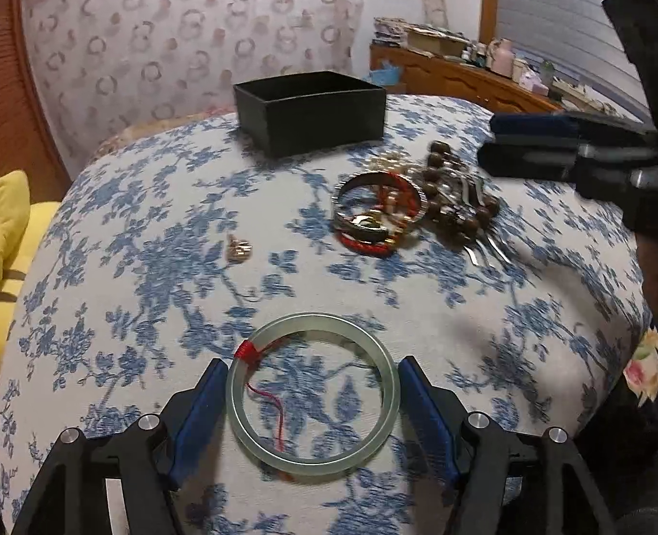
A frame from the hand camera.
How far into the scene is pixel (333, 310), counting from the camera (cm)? Its depth is about 15cm.
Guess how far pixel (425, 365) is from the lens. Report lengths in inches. Maybe 5in.
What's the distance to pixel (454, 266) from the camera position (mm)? The camera is 168mm from pixel (454, 266).
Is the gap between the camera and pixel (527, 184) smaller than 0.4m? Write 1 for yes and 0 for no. 1
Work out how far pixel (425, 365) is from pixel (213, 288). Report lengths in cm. Around 12cm.
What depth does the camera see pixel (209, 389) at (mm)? Depth: 90mm.
